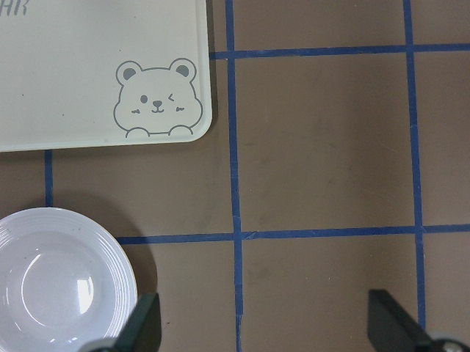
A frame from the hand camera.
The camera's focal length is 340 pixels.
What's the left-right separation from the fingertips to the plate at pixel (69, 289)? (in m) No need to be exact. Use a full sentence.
To line the gripper up with the plate at pixel (69, 289), it needs to move 0.23m to the left.
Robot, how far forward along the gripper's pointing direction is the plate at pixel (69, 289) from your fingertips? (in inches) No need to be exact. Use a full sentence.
The forward distance from the fingertips along the tool axis to the plate at pixel (69, 289) is 11in.
